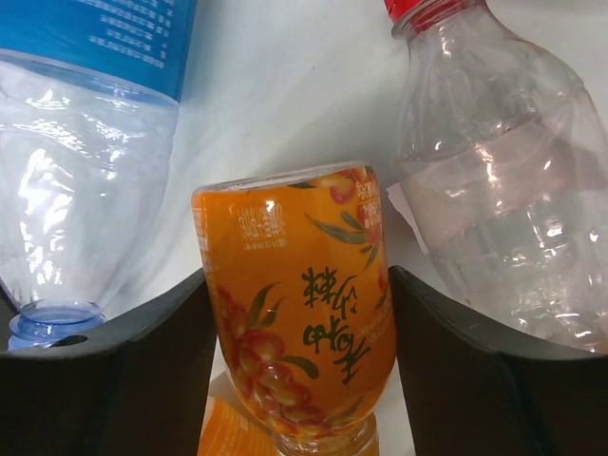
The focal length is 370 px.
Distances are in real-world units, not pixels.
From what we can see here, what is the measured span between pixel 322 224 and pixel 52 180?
0.097 meters

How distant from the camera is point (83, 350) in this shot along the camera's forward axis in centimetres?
6.5

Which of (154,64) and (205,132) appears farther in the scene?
(205,132)

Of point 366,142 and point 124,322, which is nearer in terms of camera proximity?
point 124,322

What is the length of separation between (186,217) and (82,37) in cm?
8.3

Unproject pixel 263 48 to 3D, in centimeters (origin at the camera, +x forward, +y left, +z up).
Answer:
(16.1, 1.9, 7.9)

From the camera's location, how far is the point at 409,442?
17.1 centimetres

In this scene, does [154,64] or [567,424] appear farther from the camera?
[154,64]

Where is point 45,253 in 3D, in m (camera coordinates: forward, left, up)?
(0.133, 0.095, -0.008)

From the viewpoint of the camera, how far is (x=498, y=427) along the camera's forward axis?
0.065m

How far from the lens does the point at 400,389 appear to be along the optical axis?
6.69 inches

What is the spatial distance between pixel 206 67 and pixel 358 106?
70mm

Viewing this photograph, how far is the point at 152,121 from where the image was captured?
132 millimetres

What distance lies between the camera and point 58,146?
124mm

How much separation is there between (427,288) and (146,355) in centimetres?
8.0

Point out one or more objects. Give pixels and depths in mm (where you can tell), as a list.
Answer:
- blue-label bottle (86,142): 125 mm
- clear red-cap bottle (494,171)

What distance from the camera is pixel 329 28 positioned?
0.513 ft

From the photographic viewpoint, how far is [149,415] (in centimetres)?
7.9
